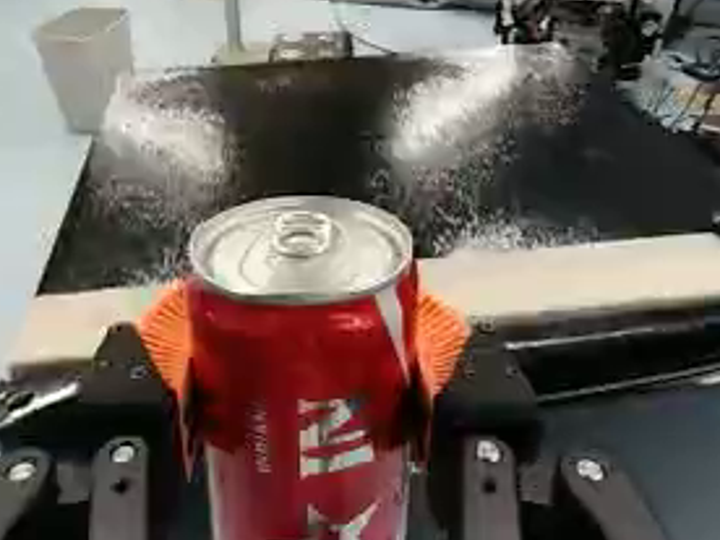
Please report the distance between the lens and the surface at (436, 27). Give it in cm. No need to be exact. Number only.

302

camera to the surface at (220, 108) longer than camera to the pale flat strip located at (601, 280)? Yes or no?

Yes.

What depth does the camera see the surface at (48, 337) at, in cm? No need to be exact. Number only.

32

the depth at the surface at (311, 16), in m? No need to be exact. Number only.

3.15

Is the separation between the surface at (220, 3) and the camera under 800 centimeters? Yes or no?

Yes.

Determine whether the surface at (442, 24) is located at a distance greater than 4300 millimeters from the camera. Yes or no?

No.

